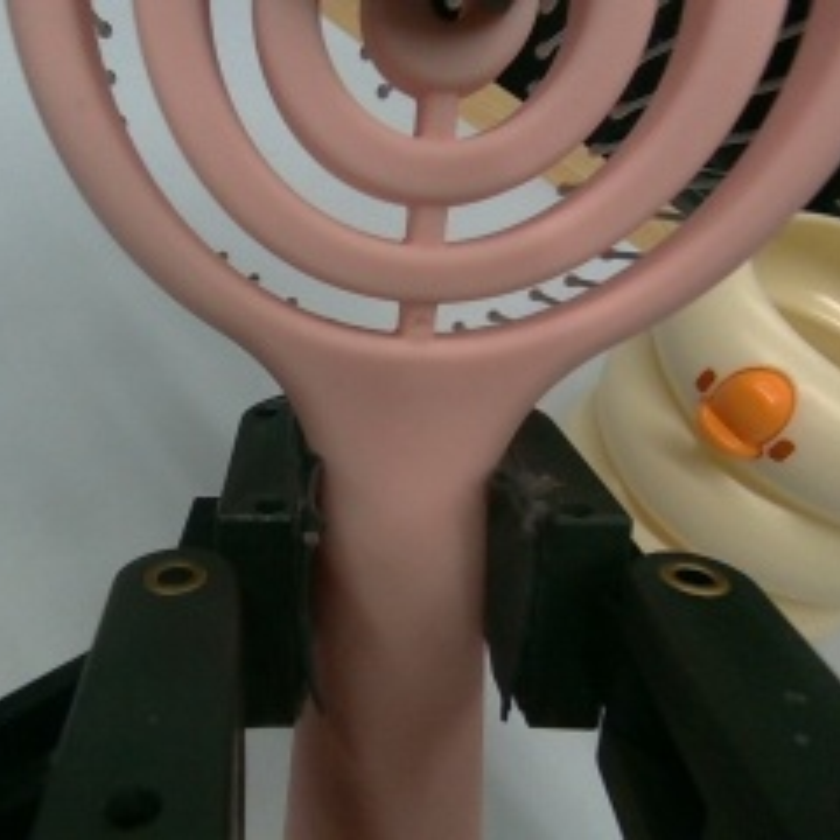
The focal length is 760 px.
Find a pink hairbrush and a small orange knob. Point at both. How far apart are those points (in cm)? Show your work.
Pink hairbrush: pixel (414, 393), depth: about 7.5 cm
Small orange knob: pixel (743, 411), depth: about 17.1 cm
Gap in the image plane: about 8.7 cm
Depth gap = 17.1 - 7.5 = 9.6 cm
Straight-line distance = sqrt(gap in the image plane^2 + depth gap^2) = sqrt(8.7^2 + 9.6^2) = 13.0 cm
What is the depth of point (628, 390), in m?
0.211
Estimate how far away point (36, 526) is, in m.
0.211
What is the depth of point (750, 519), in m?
0.187
